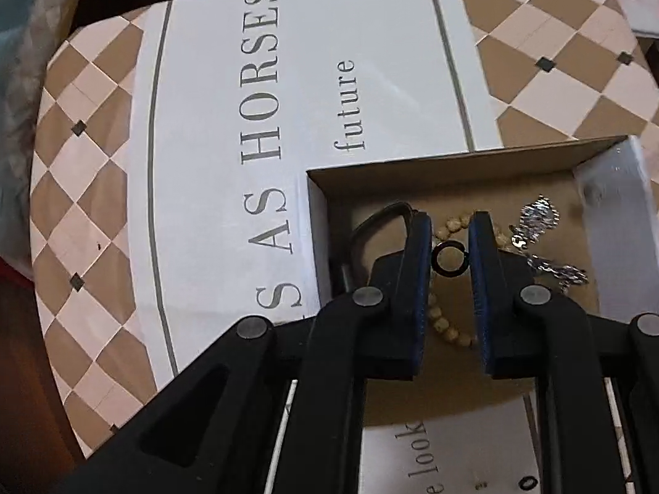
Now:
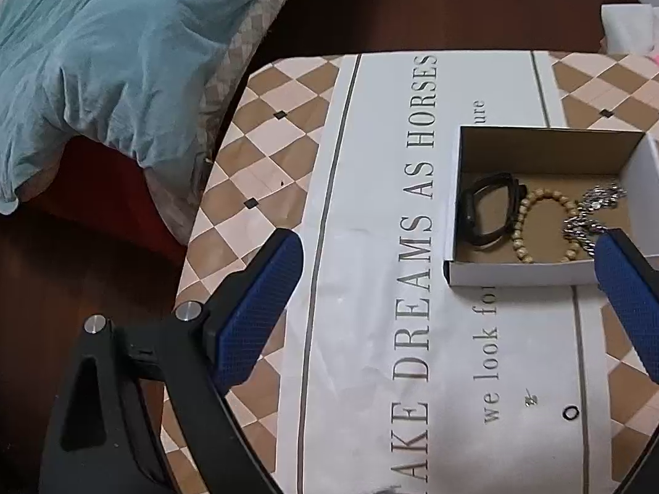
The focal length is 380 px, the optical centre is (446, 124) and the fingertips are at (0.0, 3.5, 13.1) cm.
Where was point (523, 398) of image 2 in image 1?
[471, 485]
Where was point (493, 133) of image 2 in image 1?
[367, 168]
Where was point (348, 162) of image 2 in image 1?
[167, 201]
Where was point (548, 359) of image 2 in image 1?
[493, 441]
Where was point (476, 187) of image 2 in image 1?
[354, 236]
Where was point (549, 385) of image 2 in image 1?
[499, 464]
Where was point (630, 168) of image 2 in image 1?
[592, 173]
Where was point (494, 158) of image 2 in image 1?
[377, 184]
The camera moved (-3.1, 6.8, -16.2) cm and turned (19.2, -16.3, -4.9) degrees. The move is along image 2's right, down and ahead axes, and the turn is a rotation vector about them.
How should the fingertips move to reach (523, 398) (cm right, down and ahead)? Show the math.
Same point in image 1: (471, 485)
Lens distortion: too large to triangulate
Depth: about 23.3 cm
Right of the camera: about 5.9 cm
Down from the camera: about 21.3 cm
From the fingertips = (right, down, depth) - fingertips = (5.9, 21.3, 23.3) - (0.0, 3.5, 13.1) = (5.9, 17.8, 10.2) cm
Would the fingertips close on that exact spot? no
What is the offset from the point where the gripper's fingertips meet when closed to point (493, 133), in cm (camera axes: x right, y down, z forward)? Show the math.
Same point in image 1: (367, 168)
Lens distortion: small
Without the rotation = (367, 168) rotated by (-19.2, 16.3, 4.9) degrees = (465, 303)
Parallax in y = 303 - 133 = 170 px
Pixels from centre = 303 - 124 = 179 px
Depth = (focal length * move down - pixels from centre * move ahead) / parallax = (380 * 6.8 - 179 * (-16.2)) / 170 = (2584 - (-2899.8)) / 170 = 5483.8 / 170 = 32.3 cm
Right of the camera = (x - centre x) * depth / focal length = (493 - 446) * 32.3 / 380 = 4.0 cm
Down from the camera = (y - centre y) * depth / focal length = (133 - 124) * 32.3 / 380 = 0.8 cm
From the fingertips = (right, down, depth) - fingertips = (4.0, 0.8, 32.3) - (0.0, 3.5, 13.1) = (4.0, -2.7, 19.2) cm
Would the fingertips close on that exact spot? no
